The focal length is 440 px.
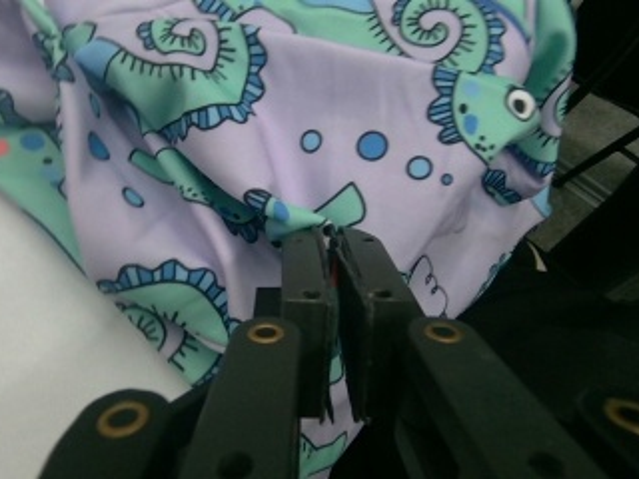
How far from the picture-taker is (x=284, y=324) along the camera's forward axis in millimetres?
70

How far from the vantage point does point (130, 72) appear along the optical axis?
0.347 feet

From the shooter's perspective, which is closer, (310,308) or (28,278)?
(310,308)

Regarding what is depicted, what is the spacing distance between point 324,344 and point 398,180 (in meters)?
0.060

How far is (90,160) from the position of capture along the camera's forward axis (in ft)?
0.321

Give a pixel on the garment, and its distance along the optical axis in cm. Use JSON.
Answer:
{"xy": [258, 120], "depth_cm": 10.9}

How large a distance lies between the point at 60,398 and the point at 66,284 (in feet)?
0.097

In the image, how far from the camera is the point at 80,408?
0.099m

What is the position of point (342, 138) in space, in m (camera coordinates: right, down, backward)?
(0.006, -0.028, -0.120)

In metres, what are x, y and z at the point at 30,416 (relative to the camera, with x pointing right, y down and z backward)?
(-0.068, 0.041, -0.095)

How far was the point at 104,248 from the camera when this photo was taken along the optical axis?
0.295ft

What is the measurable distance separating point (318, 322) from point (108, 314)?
0.067 m

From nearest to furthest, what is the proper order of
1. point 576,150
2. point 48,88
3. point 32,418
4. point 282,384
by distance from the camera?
1. point 282,384
2. point 32,418
3. point 48,88
4. point 576,150

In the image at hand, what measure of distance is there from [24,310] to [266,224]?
0.067 meters

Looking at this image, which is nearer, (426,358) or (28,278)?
(426,358)

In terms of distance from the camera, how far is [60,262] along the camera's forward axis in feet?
0.371

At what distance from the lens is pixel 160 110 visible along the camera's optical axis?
10.3 centimetres

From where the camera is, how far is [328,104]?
11.9 centimetres
